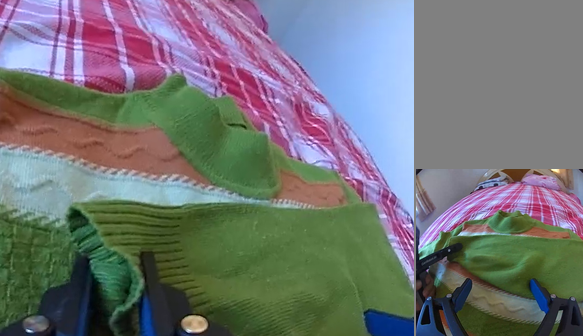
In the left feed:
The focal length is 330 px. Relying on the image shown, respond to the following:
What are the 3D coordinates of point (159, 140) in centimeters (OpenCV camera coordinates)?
(-2.8, -1.6, 19.5)

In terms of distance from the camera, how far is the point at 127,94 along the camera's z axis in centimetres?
21.3

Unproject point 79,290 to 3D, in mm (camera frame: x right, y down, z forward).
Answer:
(-36, 36, 85)

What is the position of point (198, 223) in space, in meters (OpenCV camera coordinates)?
(-0.003, 0.026, 0.154)

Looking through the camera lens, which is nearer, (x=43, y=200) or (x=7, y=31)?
(x=43, y=200)

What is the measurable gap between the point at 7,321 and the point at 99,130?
12.1 centimetres

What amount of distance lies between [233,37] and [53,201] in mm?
587

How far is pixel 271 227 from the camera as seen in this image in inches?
7.48

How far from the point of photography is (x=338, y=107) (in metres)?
1.709

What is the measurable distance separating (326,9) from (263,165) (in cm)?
199.6

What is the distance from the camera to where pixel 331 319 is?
0.541ft

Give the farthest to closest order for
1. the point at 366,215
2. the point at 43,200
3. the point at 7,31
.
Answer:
1. the point at 366,215
2. the point at 7,31
3. the point at 43,200

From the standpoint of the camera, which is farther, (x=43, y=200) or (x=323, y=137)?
(x=323, y=137)

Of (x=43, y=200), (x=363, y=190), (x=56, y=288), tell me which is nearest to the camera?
(x=56, y=288)

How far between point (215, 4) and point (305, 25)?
1296mm

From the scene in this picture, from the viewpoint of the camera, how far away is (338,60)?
172.6 centimetres

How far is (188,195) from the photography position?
178 mm

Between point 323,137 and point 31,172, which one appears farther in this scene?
point 323,137

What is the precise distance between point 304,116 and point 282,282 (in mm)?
383

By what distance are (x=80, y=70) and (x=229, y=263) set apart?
16.9cm

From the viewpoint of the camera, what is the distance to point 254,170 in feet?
0.734

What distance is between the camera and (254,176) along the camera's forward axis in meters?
0.223

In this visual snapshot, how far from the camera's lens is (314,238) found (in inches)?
8.34
